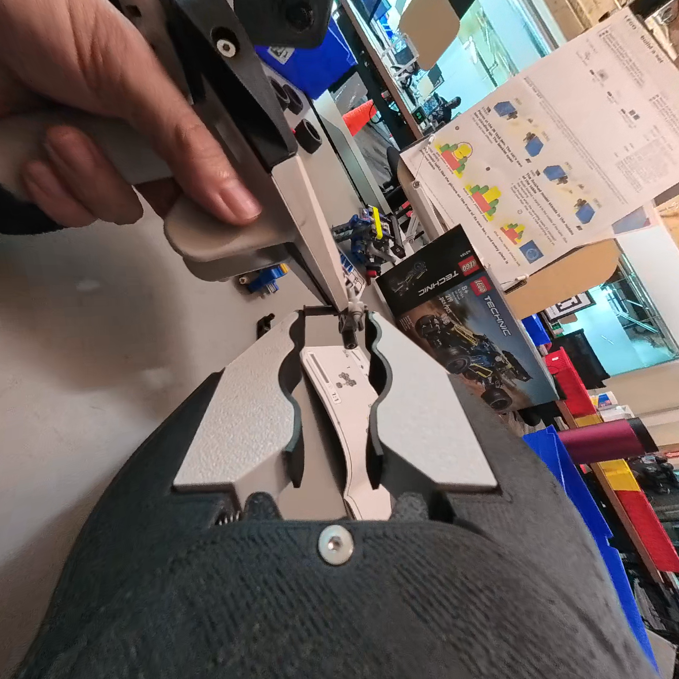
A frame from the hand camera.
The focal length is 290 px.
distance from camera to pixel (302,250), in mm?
129
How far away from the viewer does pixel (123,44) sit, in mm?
89
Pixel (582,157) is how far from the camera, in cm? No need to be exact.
46
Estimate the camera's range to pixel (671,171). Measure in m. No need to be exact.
0.46
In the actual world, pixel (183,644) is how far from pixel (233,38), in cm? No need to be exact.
15
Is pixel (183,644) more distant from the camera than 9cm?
no
